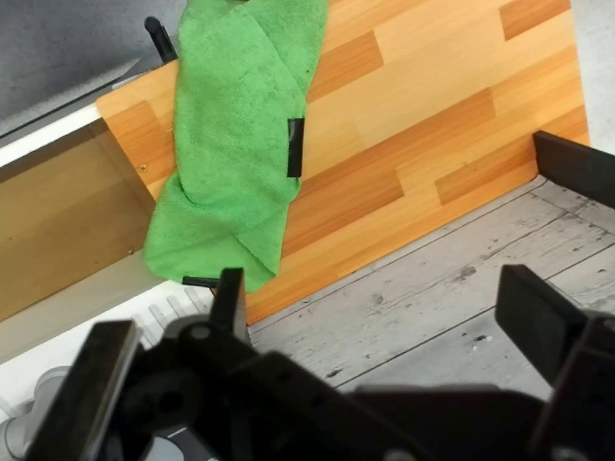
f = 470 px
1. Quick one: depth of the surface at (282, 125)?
38.3 cm
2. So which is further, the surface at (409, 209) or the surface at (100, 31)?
the surface at (100, 31)
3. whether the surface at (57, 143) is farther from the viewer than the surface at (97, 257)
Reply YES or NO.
NO
